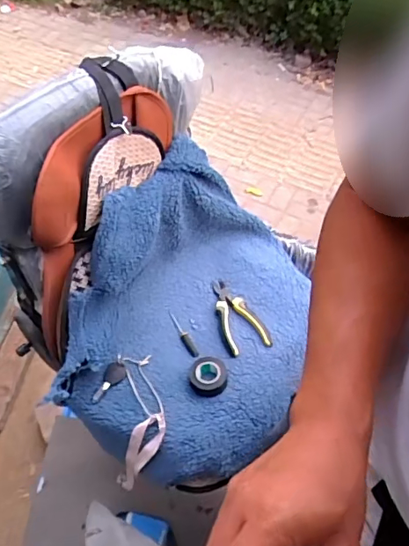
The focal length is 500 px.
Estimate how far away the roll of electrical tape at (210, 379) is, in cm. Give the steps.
Edges: (208, 356), (208, 396)
Physical span parallel to the image plane ≈ 6.4 cm
Span in pixels = 396 − 356 = 40 px
Distance = focal length × physical span / span in pixels = 500 × 6.4 / 40 = 80.0 cm
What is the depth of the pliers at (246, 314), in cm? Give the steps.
Edges: (215, 282), (237, 356)
Physical span parallel to the image plane ≈ 13.7 cm
Span in pixels = √((237 − 215)² + (356 − 282)²) = 77 px
Distance = focal length × physical span / span in pixels = 500 × 13.7 / 77 = 89.0 cm
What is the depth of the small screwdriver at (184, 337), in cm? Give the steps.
Edges: (170, 311), (196, 357)
Physical span parallel to the image plane ≈ 9.3 cm
Span in pixels = √((196 − 170)² + (357 − 311)²) = 53 px
Distance = focal length × physical span / span in pixels = 500 × 9.3 / 53 = 87.7 cm
